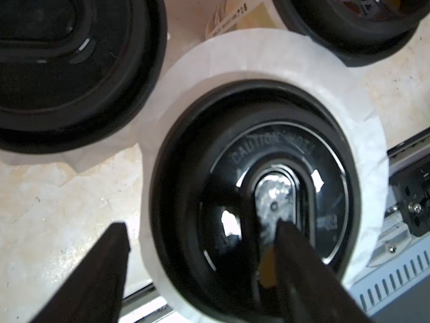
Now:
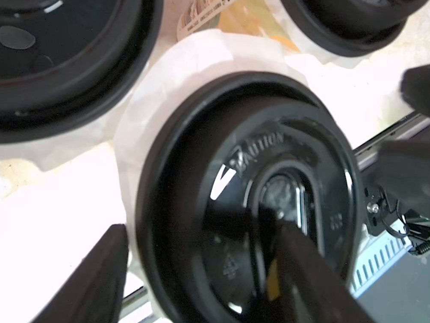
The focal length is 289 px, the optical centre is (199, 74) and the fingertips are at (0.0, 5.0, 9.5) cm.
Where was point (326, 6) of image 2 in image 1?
[324, 22]
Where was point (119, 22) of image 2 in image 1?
[126, 59]
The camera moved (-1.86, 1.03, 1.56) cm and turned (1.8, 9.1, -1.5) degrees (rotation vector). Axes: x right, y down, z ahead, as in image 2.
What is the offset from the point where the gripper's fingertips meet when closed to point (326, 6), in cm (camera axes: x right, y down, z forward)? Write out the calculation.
In image 1: (324, 22)
Lens distortion: small
Corrected for the turn = (324, 22) rotated by (-1.8, -9.1, 1.5) degrees = (273, 36)
Disparity in x = 273 - 326 = -53 px
Pixels from centre = 273 - 199 = 74 px
Depth = (focal length × move right - pixels from centre × move ahead) / disparity = (289 × (-1.86) - 74 × 1.56) / (-53) = (-537.54 - 115.44) / (-53) = -652.98 / (-53) = 12.3 cm
Right of the camera ≈ 5.4 cm
Down from the camera ≈ -2.7 cm
From the fingertips = (right, down, depth) - fingertips = (5.4, -2.7, 12.3) - (0.0, 5.0, 9.5) = (5.4, -7.7, 2.8) cm
Between the fingers? no
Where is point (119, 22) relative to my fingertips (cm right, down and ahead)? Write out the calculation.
In image 1: (126, 59)
Lens distortion: small
Corrected for the turn = (126, 59) rotated by (-1.8, -9.1, 1.5) degrees = (75, 65)
Disparity in x = 75 - 119 = -44 px
Pixels from centre = 75 - 199 = -124 px
Depth = (focal length × move right - pixels from centre × move ahead) / disparity = (289 × (-1.86) - (-124) × 1.56) / (-44) = (-537.54 - (-193.44)) / (-44) = -344.1 / (-44) = 7.8 cm
Right of the camera = (x - centre x) × depth / focal length = (119 - 199) × 7.8 / 289 = -2.2 cm
Down from the camera = (y - centre y) × depth / focal length = (22 - 74) × 7.8 / 289 = -1.4 cm
From the fingertips = (right, down, depth) - fingertips = (-2.2, -1.4, 7.8) - (0.0, 5.0, 9.5) = (-2.2, -6.4, -1.7) cm
Between the fingers? no
